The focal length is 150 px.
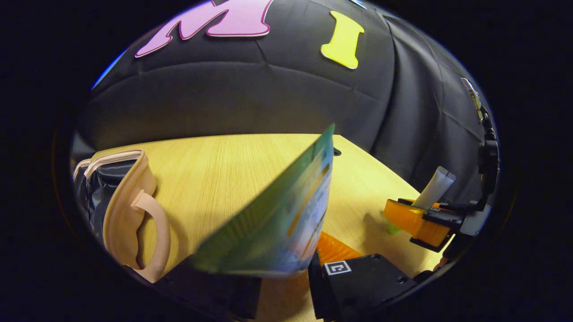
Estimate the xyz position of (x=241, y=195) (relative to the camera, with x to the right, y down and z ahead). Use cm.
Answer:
(-7.0, 5.7, 21.4)

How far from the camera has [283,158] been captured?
326mm

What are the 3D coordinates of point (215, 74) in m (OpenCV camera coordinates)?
(-0.171, -0.249, 0.255)

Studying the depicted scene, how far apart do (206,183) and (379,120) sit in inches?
26.06

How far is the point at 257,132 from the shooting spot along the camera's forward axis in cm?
39.7

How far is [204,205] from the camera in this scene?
182 millimetres

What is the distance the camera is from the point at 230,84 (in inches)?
11.38

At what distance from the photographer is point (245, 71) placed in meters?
0.271

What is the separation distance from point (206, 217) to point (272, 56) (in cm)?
39.6

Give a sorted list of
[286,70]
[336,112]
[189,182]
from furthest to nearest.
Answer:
[336,112], [286,70], [189,182]

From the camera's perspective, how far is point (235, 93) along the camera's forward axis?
0.306 m

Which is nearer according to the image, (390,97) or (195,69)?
(195,69)

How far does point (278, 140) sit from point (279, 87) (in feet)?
0.548

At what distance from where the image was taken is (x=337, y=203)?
0.717 feet

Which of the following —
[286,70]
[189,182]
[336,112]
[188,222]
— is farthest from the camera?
[336,112]

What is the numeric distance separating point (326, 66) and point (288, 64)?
115 mm

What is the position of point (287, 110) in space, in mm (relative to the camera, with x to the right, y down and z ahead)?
(5, -168, 374)

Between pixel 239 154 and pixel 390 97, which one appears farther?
pixel 390 97

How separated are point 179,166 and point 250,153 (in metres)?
0.170

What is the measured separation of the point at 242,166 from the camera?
28.0cm

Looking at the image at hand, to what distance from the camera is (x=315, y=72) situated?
1.029 feet

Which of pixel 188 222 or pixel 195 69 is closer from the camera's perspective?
pixel 188 222

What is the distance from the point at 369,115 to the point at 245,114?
1.526 feet
